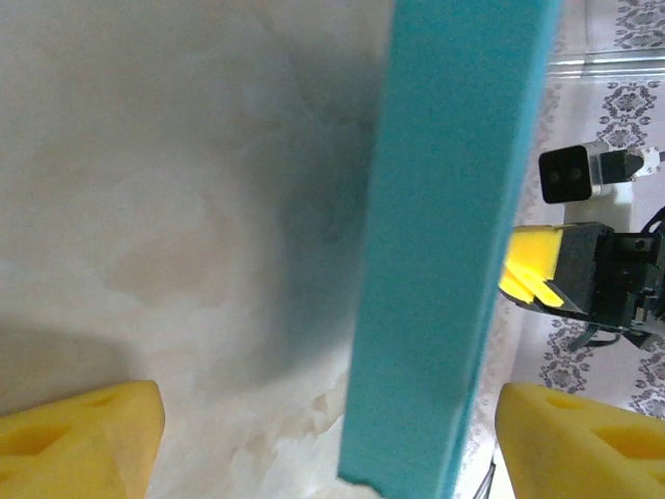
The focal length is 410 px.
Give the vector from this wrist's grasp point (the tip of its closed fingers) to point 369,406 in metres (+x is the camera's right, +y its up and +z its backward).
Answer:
(0.010, -0.005, -0.010)

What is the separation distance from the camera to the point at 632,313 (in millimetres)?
260

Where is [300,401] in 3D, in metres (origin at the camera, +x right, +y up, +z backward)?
(-0.010, -0.057, -0.157)

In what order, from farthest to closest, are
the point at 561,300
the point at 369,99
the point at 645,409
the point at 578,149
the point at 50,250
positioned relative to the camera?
1. the point at 645,409
2. the point at 578,149
3. the point at 561,300
4. the point at 369,99
5. the point at 50,250

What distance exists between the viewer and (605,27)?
1.982 feet

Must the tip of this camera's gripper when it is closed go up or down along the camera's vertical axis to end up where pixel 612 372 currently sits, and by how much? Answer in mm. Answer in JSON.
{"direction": "down", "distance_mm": 161}

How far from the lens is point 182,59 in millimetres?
89

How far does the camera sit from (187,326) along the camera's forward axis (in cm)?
10.5

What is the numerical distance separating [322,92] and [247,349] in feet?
0.28

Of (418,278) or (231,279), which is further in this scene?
(231,279)

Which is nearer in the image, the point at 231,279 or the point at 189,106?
the point at 189,106

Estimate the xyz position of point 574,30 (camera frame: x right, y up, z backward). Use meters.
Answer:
(0.357, 0.319, -0.580)

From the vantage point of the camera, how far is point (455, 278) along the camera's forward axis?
0.279ft

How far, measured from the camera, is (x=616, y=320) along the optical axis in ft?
0.85

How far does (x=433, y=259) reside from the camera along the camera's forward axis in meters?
0.09

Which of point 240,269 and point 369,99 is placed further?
point 369,99

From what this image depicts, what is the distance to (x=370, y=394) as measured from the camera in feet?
0.34

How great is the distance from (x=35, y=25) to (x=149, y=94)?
2.1cm

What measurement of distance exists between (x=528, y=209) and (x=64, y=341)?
0.51 m

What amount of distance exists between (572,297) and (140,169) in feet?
0.86

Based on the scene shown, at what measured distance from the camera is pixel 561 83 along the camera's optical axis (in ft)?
2.28

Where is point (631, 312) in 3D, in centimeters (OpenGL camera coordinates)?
(19.6, -3.8, -26.0)

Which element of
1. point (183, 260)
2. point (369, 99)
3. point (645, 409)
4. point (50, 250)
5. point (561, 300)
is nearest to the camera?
point (50, 250)

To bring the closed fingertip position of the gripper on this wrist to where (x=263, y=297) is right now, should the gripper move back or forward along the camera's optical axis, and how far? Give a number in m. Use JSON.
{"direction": "forward", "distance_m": 0.033}

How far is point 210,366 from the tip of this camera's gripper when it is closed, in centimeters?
3.9

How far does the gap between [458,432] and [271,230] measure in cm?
7.4

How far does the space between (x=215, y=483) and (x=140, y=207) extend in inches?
3.55
